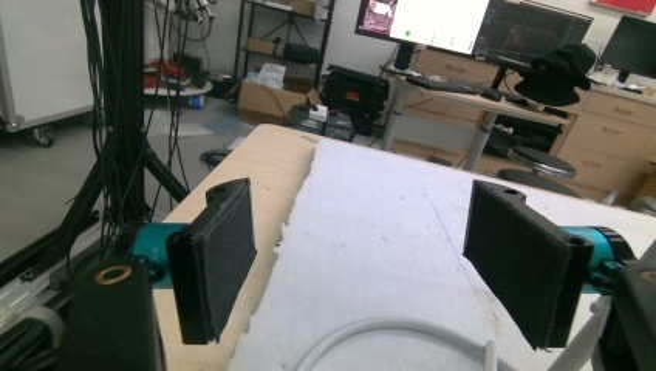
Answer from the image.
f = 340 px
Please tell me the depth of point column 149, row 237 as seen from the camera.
0.076 meters.
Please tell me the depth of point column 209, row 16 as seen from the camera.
2.604 meters.
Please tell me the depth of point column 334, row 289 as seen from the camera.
0.206 meters.
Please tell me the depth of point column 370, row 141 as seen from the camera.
2.710 meters.
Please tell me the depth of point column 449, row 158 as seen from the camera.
2.615 meters.
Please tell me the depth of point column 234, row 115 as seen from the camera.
2.718 meters.
